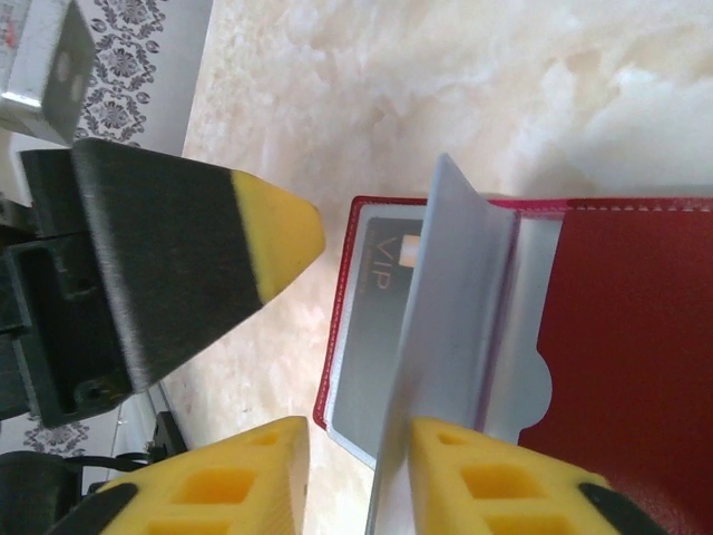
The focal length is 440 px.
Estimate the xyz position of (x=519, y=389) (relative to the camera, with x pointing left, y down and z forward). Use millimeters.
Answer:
(-46, 33, 123)

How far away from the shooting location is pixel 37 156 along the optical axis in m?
0.099

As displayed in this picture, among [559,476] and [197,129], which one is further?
[197,129]

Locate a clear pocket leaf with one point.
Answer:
(446, 312)

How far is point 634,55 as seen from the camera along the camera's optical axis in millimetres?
113

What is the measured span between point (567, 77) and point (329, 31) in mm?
166

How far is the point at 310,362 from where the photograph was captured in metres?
0.223

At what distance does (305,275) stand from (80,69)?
0.431 feet

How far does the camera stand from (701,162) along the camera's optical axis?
0.098m

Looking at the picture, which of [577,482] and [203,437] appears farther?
[203,437]

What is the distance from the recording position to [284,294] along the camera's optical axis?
0.253 meters

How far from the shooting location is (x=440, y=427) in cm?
8.3

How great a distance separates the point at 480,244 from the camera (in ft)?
0.389

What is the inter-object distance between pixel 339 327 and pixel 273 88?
19.7cm

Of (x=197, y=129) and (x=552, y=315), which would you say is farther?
(x=197, y=129)

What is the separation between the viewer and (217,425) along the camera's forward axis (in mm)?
312

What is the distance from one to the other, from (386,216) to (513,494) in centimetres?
11.7

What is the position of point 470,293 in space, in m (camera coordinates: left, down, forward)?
(-0.030, 0.006, 0.117)
